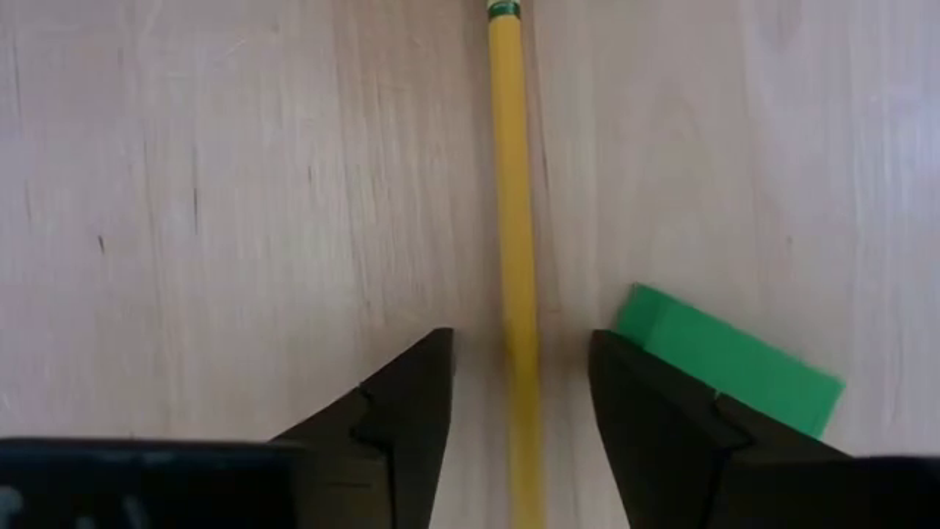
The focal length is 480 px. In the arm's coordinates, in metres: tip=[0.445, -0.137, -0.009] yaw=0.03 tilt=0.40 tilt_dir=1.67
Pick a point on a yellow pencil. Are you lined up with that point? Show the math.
Yellow pencil: at (508, 221)
Spot straight below the gripper: (518, 352)
Offset right in the image ≈ -0.002 m
Offset up in the image ≈ 0.028 m
Image right, in the arm's axes = (cos(yaw), sin(yaw)) = (cos(0.03), sin(0.03)) = (1.000, 0.030)
Image up, in the arm's axes = (-sin(yaw), cos(yaw)) = (-0.030, 1.000)
Move = offset right × image right + offset up × image up = -0.002 × (1.000, 0.030) + 0.028 × (-0.030, 1.000) = (-0.003, 0.028) m
Target = tip + move = (0.445, -0.137) + (-0.003, 0.028) = (0.442, -0.109) m
Length of the move = √((-0.003)² + 0.028²) = 0.028 m
Lined up (within 0.02 m)? 0.028 ≥ 0.02, so no
